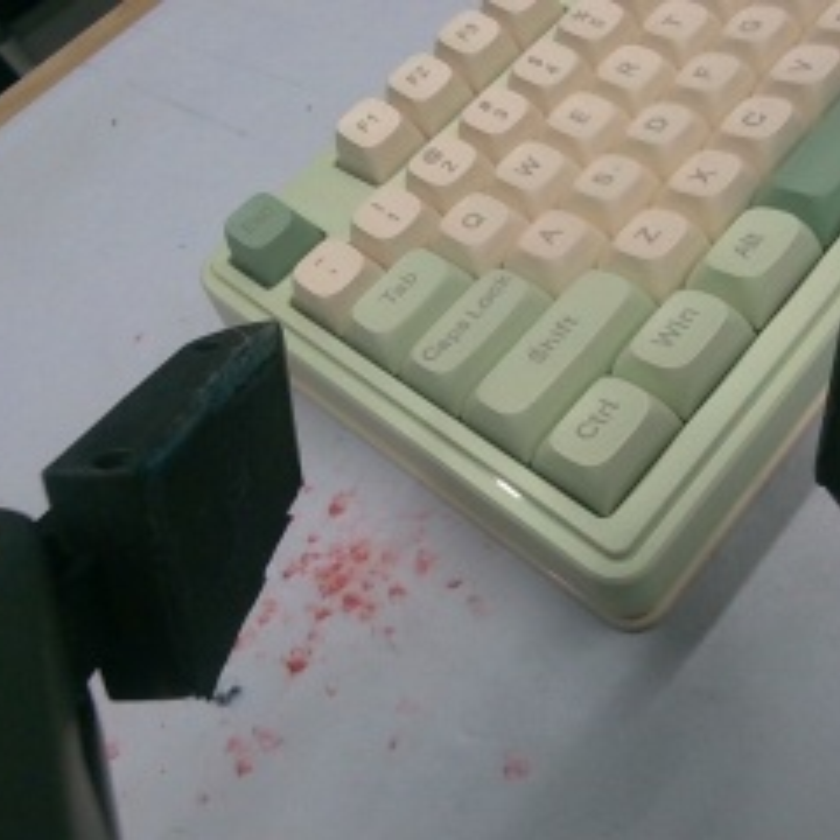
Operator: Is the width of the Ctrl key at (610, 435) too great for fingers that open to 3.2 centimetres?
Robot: nope
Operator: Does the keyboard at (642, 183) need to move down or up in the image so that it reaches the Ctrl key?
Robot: down
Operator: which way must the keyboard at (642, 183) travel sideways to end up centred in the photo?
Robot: left
